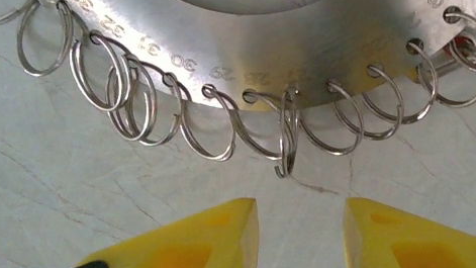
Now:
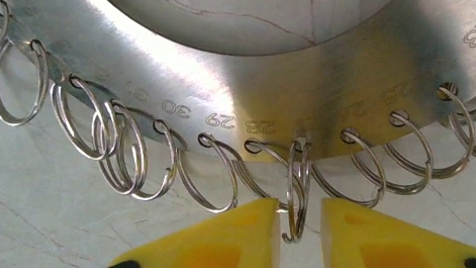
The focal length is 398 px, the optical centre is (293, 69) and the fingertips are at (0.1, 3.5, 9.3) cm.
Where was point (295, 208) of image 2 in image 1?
[285, 152]
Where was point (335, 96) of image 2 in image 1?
[320, 51]
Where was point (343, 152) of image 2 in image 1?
[327, 101]
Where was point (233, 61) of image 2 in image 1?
[234, 18]
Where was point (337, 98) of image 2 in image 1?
[322, 53]
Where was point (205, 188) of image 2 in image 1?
[205, 141]
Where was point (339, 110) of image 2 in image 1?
[323, 64]
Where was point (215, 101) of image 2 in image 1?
[218, 55]
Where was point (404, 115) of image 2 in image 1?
[380, 67]
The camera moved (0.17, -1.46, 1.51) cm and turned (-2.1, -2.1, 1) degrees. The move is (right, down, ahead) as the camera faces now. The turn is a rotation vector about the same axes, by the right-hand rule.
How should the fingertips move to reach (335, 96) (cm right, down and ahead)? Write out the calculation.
Same point in image 1: (320, 51)
Lens distortion: small
Without the rotation = (320, 51) rotated by (2.1, 2.1, -1) degrees = (334, 36)
Shift in y = 36 - 96 = -60 px
Pixels from centre = 36 - 69 = -33 px
Depth = (focal length * move down - pixels from centre * move ahead) / shift = (398 * (-1.46) - (-33) * 1.51) / (-60) = (-581.08 - (-49.83)) / (-60) = -531.25 / (-60) = 8.9 cm
Right of the camera = (x - centre x) * depth / focal length = (335 - 293) * 8.9 / 398 = 0.9 cm
Down from the camera = (y - centre y) * depth / focal length = (96 - 69) * 8.9 / 398 = 0.6 cm
From the fingertips = (right, down, depth) - fingertips = (0.9, 0.6, 8.9) - (0.1, 3.5, 9.3) = (0.8, -2.9, -0.4) cm
Would the fingertips close on that exact spot? no
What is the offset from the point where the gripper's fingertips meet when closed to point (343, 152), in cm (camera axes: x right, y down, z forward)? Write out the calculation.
Same point in image 1: (327, 101)
Lens distortion: small
Without the rotation = (327, 101) rotated by (2.1, 2.1, -1) degrees = (342, 86)
Shift in y = 86 - 152 = -66 px
Pixels from centre = 86 - 69 = 17 px
Depth = (focal length * move down - pixels from centre * move ahead) / shift = (398 * (-1.46) - 17 * 1.51) / (-66) = (-581.08 - 25.67) / (-66) = -606.75 / (-66) = 9.2 cm
Right of the camera = (x - centre x) * depth / focal length = (343 - 293) * 9.2 / 398 = 1.2 cm
Down from the camera = (y - centre y) * depth / focal length = (152 - 69) * 9.2 / 398 = 1.9 cm
From the fingertips = (right, down, depth) - fingertips = (1.2, 1.9, 9.2) - (0.1, 3.5, 9.3) = (1.1, -1.6, -0.1) cm
Would the fingertips close on that exact spot? maybe
